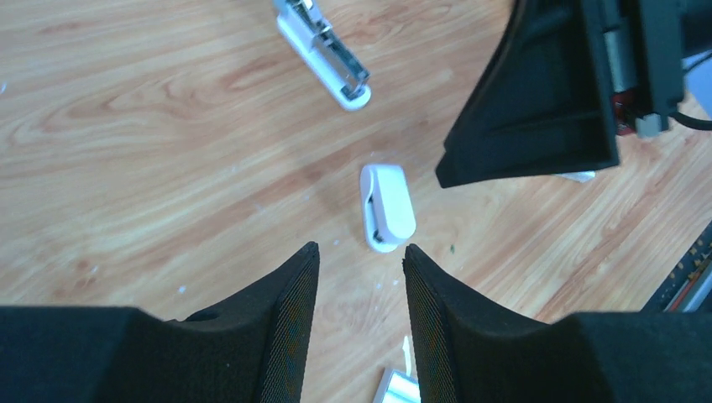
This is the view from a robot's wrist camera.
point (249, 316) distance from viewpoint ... 3 in
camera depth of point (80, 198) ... 9 in
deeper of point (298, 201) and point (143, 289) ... point (298, 201)
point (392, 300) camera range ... 11 in
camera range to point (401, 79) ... 13 in
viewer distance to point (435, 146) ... 13 in
